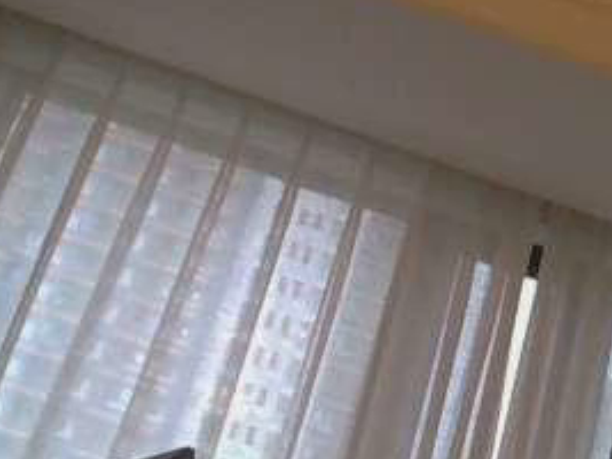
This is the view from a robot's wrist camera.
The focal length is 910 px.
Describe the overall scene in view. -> The tilted view looks up at a window covered by pale, sheer curtains hanging in vertical folds. A building with rows of windows shows faintly through the fabric. A plain ceiling runs across the top, with an orange-yellow strip in the upper right corner.
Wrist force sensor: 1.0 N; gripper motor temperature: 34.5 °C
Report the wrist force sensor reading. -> The wrist force sensor reads 1.0 N.
which of the surface at (60, 453) and the surface at (480, 177) does the camera see from farther away -> the surface at (480, 177)
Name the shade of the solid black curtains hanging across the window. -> They're not black; they're sheer and pale greyish.
Measure the surface at (14, 168) to the sheer curtains located at (310, 361), straight line. I need it in cm. A rough figure will do. Spell it out. -> ninety-six centimetres
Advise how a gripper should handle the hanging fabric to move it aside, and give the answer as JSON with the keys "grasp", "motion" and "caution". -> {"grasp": "pinch a gathered fold gently", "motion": "slide it slowly sideways", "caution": "avoid pulling down or snagging the thin fabric"}
